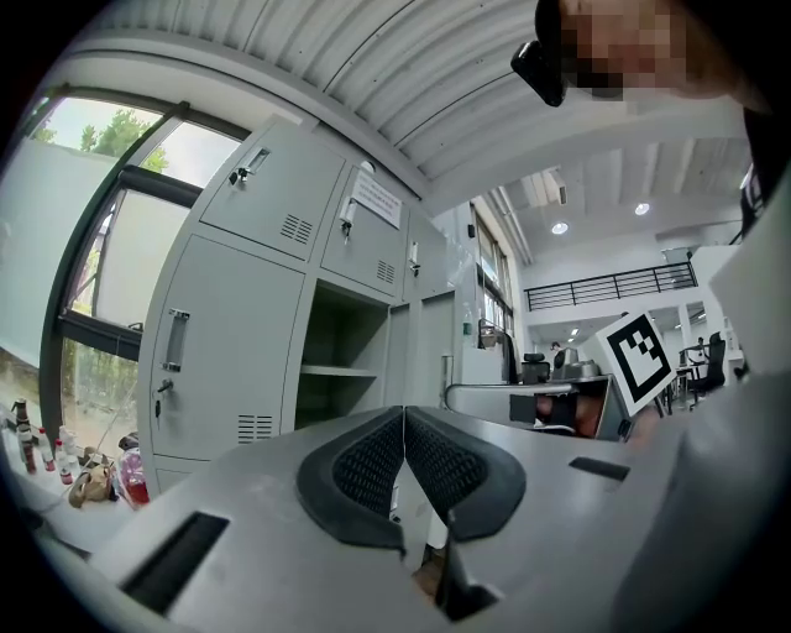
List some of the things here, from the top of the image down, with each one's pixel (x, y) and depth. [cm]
1. white paper sign: [366, 192]; 56.5 cm
2. gray metal locker: [278, 194]; 36.1 cm
3. gray metal locker: [373, 252]; 56.2 cm
4. gray metal locker: [425, 276]; 74.5 cm
5. small bottle: [467, 327]; 87.6 cm
6. black office chair: [535, 370]; 249.7 cm

